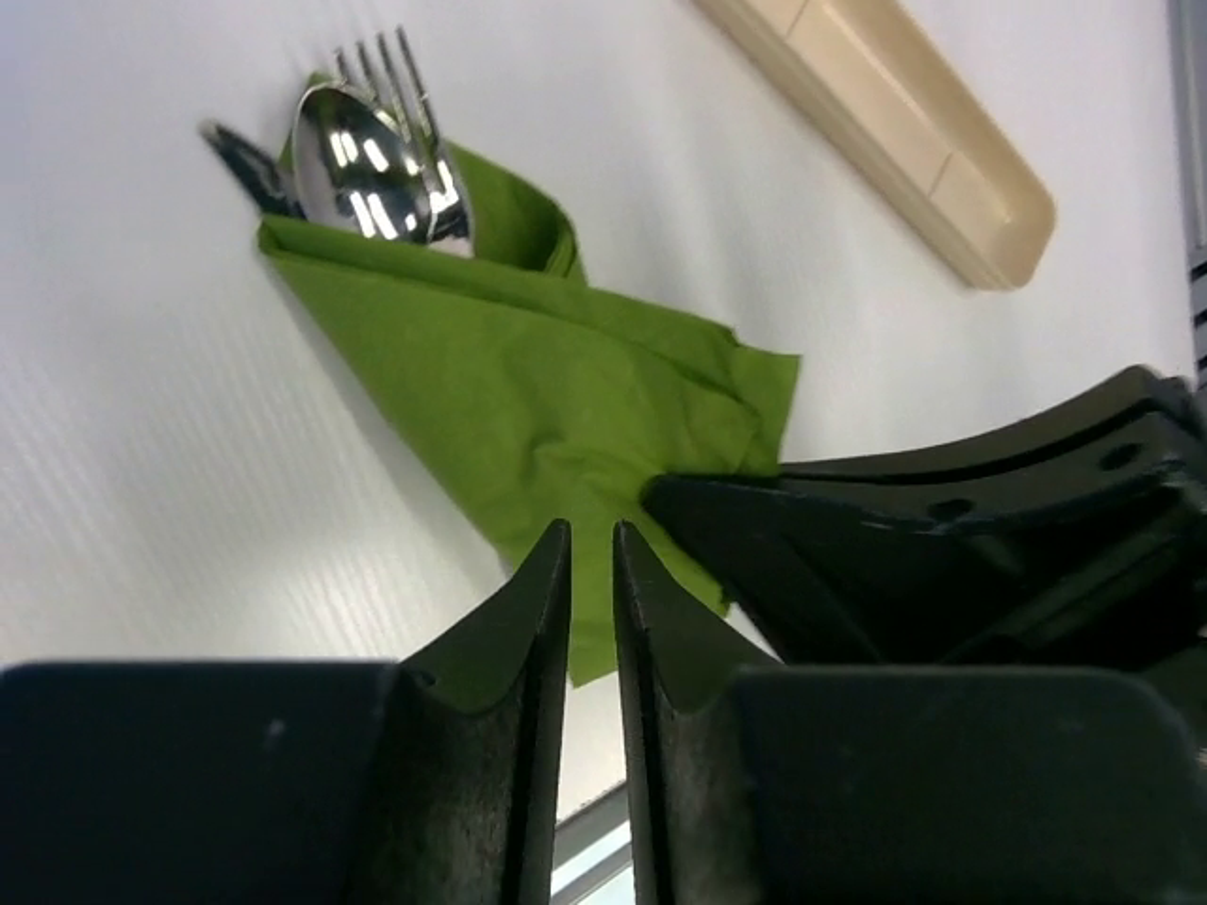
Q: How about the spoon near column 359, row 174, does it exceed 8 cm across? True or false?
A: false
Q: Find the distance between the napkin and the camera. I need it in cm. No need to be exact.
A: 20
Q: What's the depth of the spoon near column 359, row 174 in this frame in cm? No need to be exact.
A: 20
